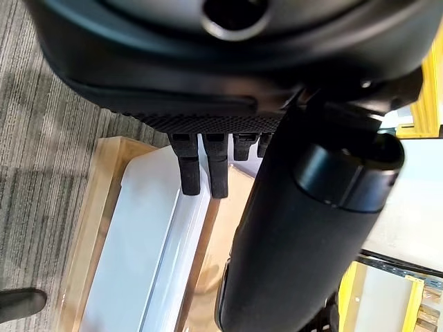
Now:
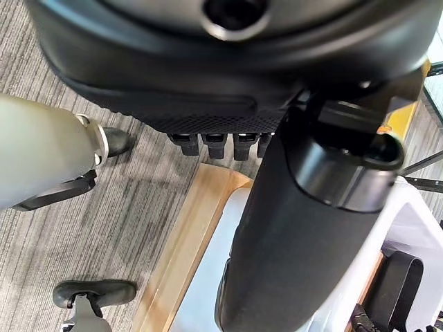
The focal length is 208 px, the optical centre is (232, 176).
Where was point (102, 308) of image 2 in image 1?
[6, 324]
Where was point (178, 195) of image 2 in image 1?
[77, 179]
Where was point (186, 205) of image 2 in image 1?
[89, 190]
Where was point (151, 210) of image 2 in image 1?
[43, 202]
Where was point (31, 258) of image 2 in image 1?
out of view
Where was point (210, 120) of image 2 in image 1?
on the gripper
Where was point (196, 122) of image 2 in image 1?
on the gripper
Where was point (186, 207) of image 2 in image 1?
[90, 191]
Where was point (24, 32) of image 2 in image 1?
out of view
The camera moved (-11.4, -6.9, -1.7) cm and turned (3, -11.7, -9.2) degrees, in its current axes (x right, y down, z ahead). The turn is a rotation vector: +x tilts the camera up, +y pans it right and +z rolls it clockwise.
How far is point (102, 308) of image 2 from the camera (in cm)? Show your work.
Same point in image 1: (6, 324)
Lens distortion: too large to triangulate
Depth by eye ~ 55.0 cm
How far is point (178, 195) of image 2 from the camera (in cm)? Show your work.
Same point in image 1: (77, 179)
Lens distortion: small
With the camera's turn undone = (77, 179) rotated by (-3, 11.7, 9.2) degrees = (135, 170)
Disparity in x = 135 - 178 = -43 px
Pixels from centre = 135 - 232 = -97 px
Depth = (focal length * move right - pixels from centre * move ahead) / disparity = (208 * (-11.4) - (-97) * (-1.7)) / (-43) = (-2371.2 - 164.9) / (-43) = -2536.1 / (-43) = 59.0 cm
